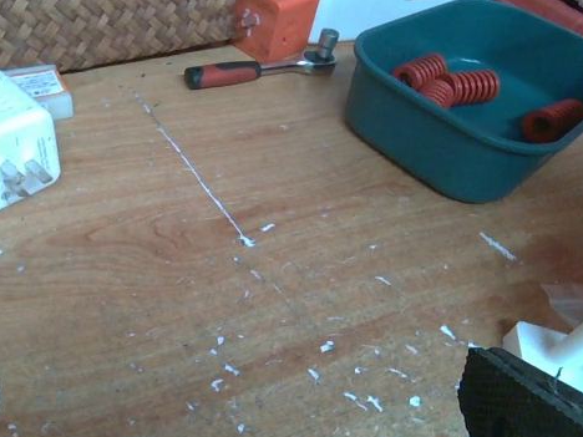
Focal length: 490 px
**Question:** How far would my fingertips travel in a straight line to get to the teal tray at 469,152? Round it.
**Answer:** ~11 inches

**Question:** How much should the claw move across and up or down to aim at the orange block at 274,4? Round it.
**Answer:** 2 inches right / 2 inches up

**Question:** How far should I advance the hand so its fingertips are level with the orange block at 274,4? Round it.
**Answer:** ~15 inches

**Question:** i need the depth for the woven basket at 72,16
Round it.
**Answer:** ~14 inches

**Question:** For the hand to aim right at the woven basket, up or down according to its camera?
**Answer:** Up

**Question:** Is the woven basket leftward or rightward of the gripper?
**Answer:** Left

